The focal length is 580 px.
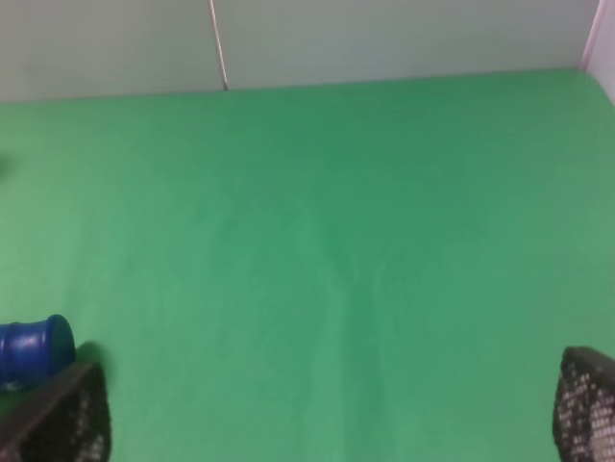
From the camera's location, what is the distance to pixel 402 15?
2.144ft

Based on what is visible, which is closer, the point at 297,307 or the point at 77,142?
the point at 297,307

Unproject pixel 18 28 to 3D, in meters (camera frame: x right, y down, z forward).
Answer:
(-0.315, -0.221, 0.641)

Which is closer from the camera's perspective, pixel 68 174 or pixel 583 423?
pixel 583 423

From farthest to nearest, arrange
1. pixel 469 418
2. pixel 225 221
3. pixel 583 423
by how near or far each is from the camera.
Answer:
1. pixel 225 221
2. pixel 469 418
3. pixel 583 423

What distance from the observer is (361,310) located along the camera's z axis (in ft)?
1.52

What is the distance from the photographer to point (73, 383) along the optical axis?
0.10m

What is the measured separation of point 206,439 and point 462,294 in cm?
22.6

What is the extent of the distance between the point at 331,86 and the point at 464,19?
0.544 feet

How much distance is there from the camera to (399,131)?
633 millimetres

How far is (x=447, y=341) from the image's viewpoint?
441 mm

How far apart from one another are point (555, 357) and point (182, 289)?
0.29 metres

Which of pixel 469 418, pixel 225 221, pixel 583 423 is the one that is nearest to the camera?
pixel 583 423

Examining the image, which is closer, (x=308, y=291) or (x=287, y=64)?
(x=308, y=291)

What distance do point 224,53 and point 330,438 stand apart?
457mm

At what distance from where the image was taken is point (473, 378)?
1.369ft

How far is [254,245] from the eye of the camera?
0.52 metres

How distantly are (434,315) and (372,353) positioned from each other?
0.06 m

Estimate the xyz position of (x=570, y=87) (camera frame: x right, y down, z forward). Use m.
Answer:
(0.302, -0.168, 0.684)

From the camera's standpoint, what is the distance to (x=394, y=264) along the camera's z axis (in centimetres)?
49.8

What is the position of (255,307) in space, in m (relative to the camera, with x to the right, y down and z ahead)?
(-0.044, 0.060, 0.470)

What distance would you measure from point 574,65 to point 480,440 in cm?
51.2

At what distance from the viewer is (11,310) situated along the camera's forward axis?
47.5 centimetres
